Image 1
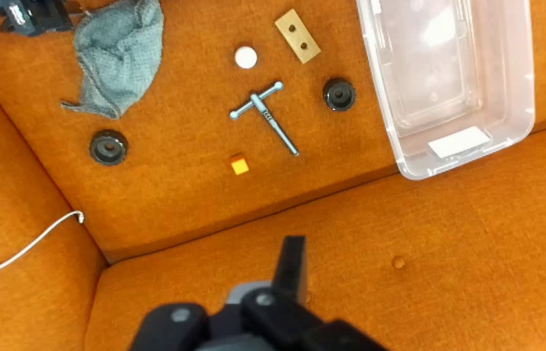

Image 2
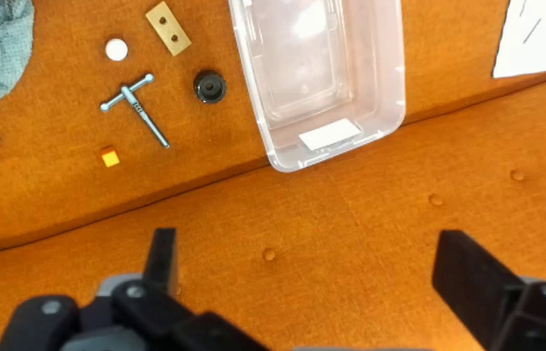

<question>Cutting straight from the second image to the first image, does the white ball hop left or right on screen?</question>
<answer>right</answer>
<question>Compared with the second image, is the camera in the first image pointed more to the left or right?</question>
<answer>left</answer>
